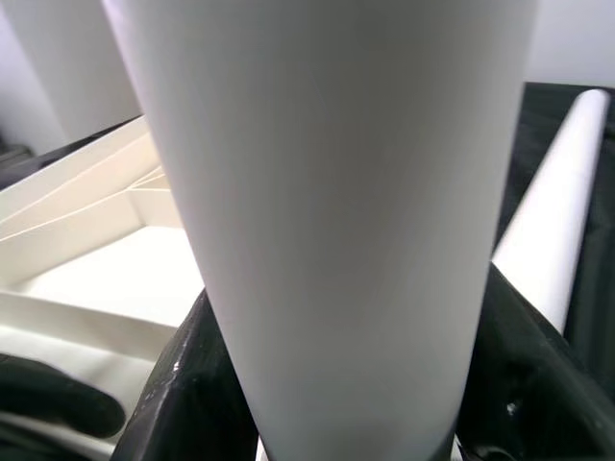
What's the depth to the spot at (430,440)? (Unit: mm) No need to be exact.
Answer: 61
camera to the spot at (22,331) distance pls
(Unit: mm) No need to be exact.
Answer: 260
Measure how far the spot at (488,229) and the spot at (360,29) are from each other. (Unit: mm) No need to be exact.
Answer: 34
